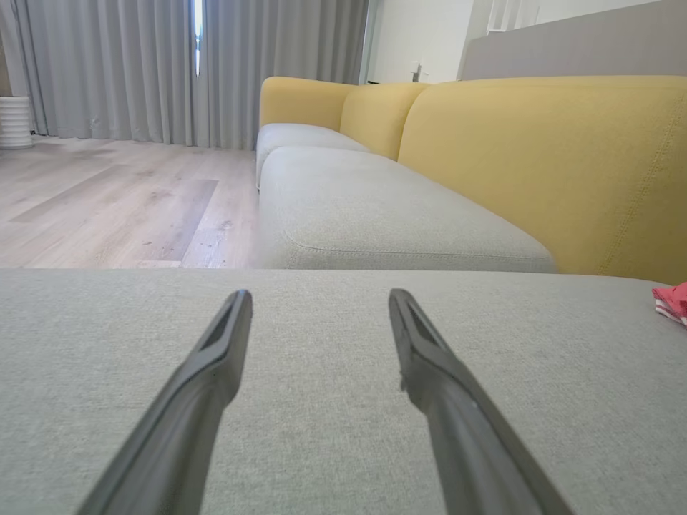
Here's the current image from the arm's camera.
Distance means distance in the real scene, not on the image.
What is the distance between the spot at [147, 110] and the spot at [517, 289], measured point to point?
about 362.6 cm
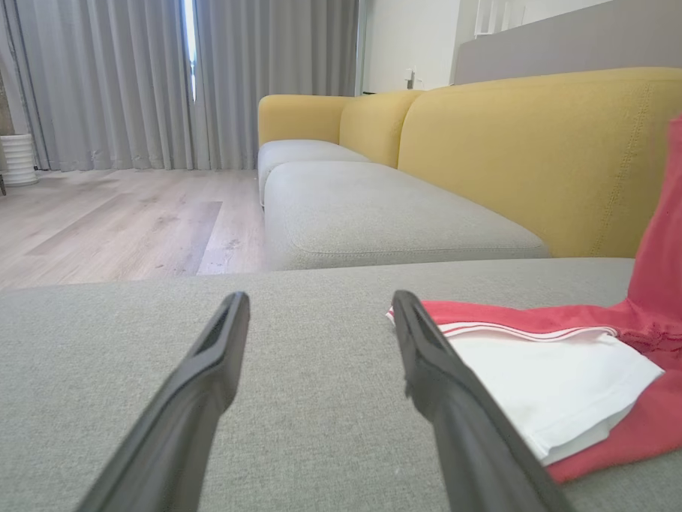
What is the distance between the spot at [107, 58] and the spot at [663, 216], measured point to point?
about 392.3 cm
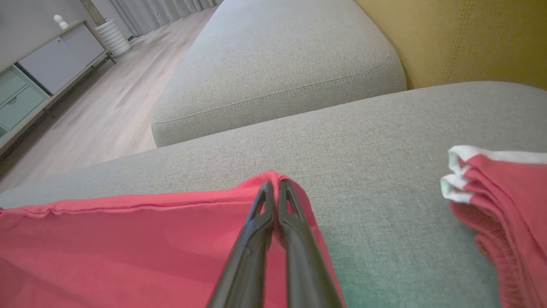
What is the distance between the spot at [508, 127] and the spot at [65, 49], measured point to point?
about 295.0 cm
